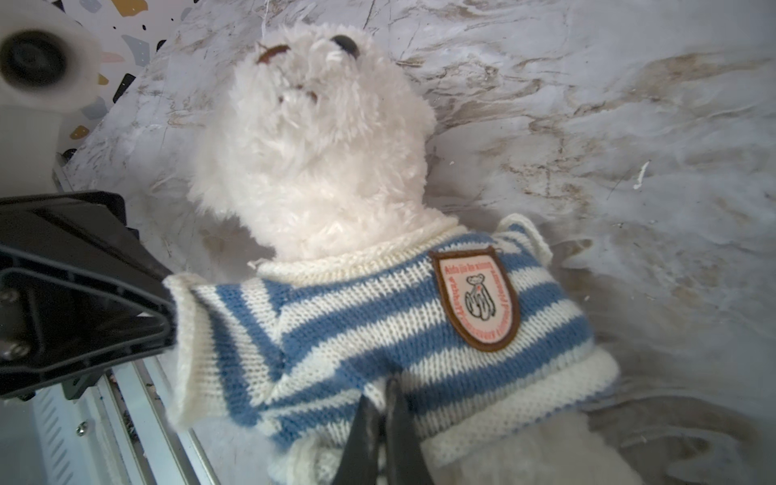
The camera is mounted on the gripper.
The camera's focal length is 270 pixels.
**How long would a straight line from the small dark eye @ (343, 41) to the knitted striped shirt @ (295, 340) be? Answer in metres. No need to be exact.**
around 0.11 metres

**Tell me if the badge is wider than 0.036 metres.**
no

**Quick one: depth of the small dark eye @ (343, 41)? Answer in metres. No need to be exact.**
around 0.11 metres

